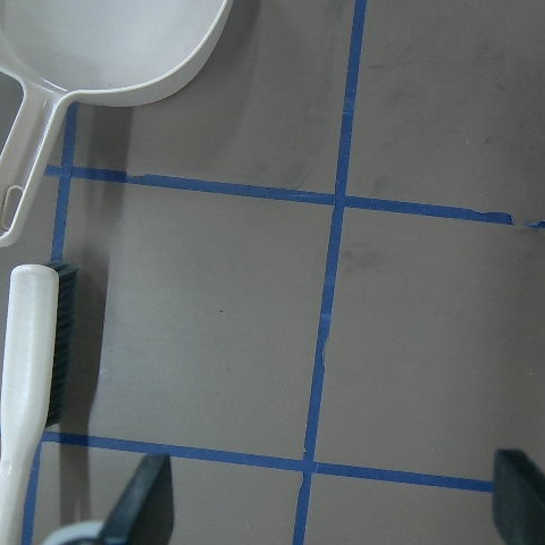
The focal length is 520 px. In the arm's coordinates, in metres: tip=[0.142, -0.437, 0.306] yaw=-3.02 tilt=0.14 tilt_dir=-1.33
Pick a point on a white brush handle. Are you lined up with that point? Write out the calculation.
White brush handle: pixel (34, 283)
Where the gripper would land: (311, 352)
Gap right in the picture ≈ -0.223 m
Gap up in the picture ≈ 0.064 m
Picture right, in the arm's axes = (cos(yaw), sin(yaw)) = (cos(-3.02), sin(-3.02)) = (-0.993, -0.121)
Picture up, in the arm's axes = (-sin(yaw), cos(yaw)) = (0.121, -0.993)
Move = gap right · picture right + gap up · picture up = -0.223 · (-0.993, -0.121) + 0.064 · (0.121, -0.993) = (0.229, -0.037) m
Goal = tip + move = (0.142, -0.437) + (0.229, -0.037) = (0.371, -0.474) m
Length of the move = √(0.229² + (-0.037)²) = 0.232 m
Lined up (within 0.02 m)? 0.232 ≥ 0.02, so no
